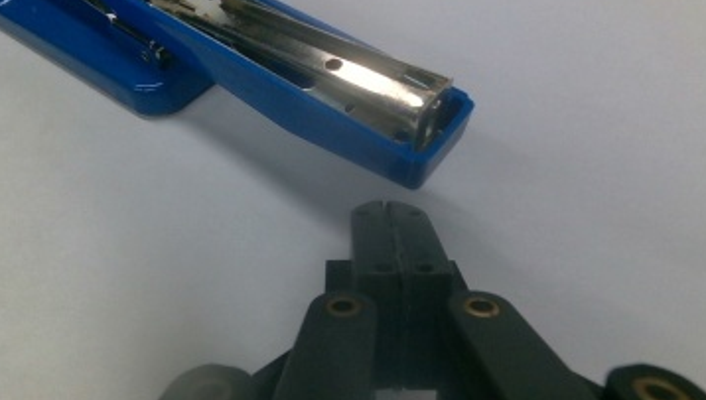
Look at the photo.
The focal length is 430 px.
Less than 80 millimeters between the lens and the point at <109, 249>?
No.
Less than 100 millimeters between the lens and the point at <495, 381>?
Yes.
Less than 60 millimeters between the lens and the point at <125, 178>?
No.
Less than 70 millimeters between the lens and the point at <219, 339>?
No.
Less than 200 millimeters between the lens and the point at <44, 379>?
Yes.
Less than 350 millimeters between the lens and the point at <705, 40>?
Yes.
